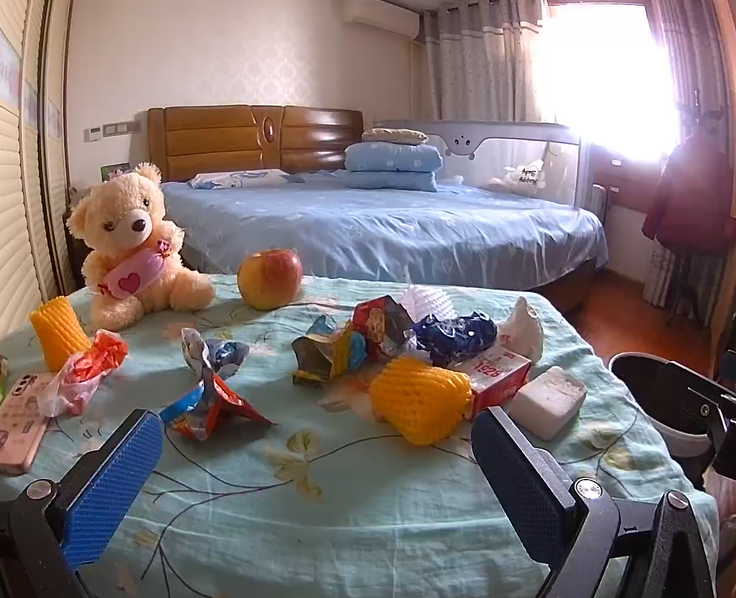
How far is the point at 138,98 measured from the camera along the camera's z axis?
1.896 m

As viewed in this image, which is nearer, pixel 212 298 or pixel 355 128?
pixel 212 298

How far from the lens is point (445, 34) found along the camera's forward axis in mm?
2835

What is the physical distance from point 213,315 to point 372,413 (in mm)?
282

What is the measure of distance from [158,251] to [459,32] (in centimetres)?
352.7

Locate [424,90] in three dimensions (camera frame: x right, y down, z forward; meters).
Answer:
(0.608, -2.011, 3.223)

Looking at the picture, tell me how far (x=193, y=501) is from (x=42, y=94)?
185.1 centimetres

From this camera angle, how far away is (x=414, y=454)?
0.888 ft

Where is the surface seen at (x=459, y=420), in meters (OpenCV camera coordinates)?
(0.076, 0.098, 0.289)

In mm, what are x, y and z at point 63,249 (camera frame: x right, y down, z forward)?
(-1586, -275, 1484)

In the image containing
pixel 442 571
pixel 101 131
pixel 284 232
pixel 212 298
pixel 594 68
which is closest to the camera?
pixel 442 571

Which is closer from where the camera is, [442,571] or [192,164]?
[442,571]

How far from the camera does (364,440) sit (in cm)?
28.3

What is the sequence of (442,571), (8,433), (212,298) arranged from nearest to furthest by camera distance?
(442,571) → (8,433) → (212,298)

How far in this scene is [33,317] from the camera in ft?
0.950

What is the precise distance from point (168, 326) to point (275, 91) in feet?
8.724

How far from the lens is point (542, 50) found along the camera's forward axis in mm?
2263

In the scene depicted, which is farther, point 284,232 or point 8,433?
point 284,232

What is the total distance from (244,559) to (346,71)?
11.107 ft

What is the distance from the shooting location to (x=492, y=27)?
95.83 inches

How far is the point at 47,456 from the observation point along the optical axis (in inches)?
8.00

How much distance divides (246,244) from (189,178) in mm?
1819

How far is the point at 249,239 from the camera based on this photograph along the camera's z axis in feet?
2.593
